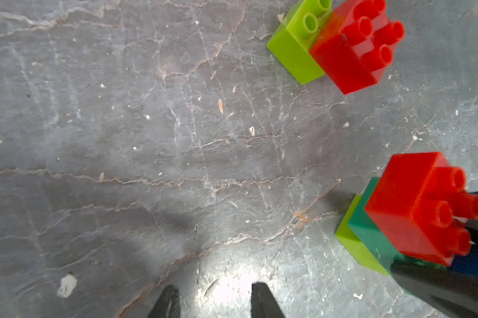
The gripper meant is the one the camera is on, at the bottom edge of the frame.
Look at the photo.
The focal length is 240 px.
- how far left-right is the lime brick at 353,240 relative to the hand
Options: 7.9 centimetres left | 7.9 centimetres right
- 7.9 centimetres right
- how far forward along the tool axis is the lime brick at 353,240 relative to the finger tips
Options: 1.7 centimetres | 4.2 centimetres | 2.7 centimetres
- 4.2 centimetres
